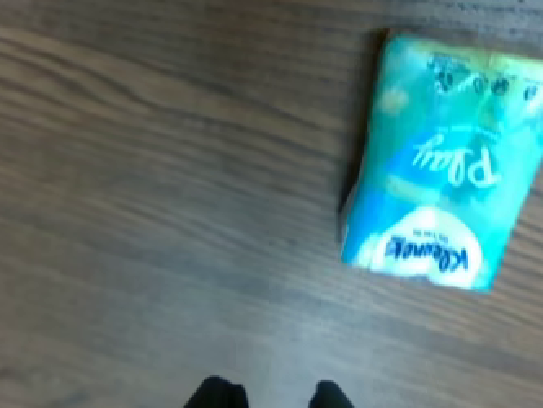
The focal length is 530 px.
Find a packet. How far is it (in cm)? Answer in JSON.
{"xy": [467, 108], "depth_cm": 14.7}
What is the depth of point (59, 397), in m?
0.26
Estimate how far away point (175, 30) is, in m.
0.18
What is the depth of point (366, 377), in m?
0.23
